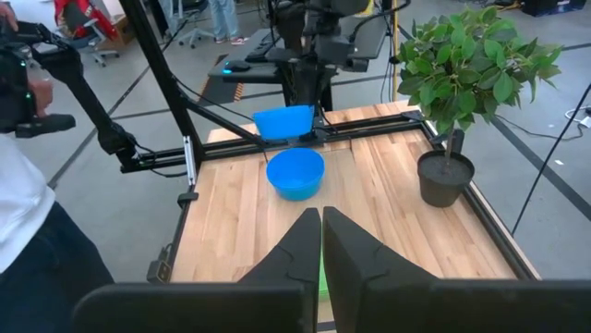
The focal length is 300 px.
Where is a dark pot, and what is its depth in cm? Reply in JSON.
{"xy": [444, 180], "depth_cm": 66.5}
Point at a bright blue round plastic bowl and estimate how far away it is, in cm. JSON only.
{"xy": [296, 166], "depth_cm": 64.3}
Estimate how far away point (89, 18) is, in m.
4.13
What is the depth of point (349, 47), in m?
0.49
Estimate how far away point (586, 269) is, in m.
1.37
